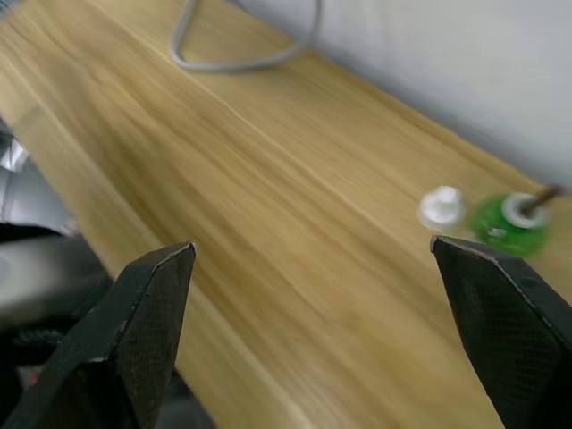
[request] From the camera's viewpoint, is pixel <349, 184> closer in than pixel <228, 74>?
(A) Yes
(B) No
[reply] (A)
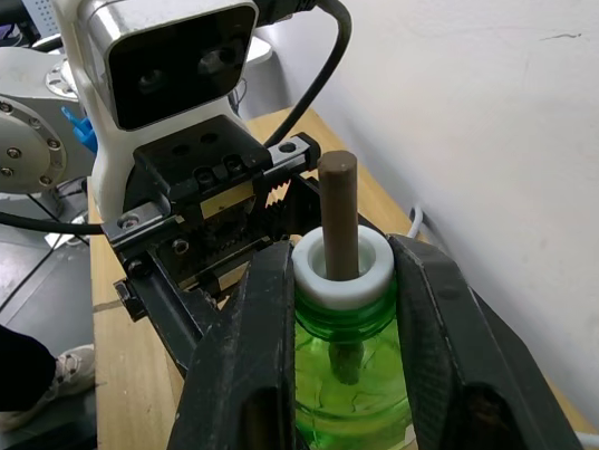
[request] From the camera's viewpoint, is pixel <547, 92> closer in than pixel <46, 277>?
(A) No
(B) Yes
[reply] (B)
